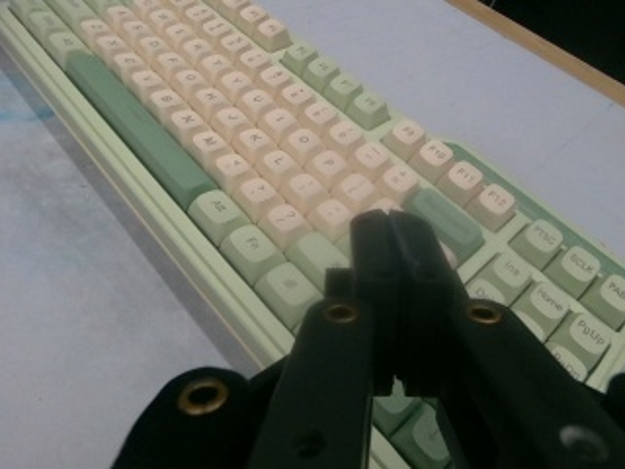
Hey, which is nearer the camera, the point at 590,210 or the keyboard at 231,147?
the keyboard at 231,147
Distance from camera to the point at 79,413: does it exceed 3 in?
yep
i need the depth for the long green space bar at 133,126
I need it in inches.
8.1 in
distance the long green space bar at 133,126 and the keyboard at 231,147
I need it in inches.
1.8 in
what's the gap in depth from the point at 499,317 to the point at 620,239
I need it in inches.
7.0 in
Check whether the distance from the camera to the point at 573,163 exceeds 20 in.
nope
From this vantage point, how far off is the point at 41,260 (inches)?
7.4 in
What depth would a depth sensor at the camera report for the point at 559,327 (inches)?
6.4 in
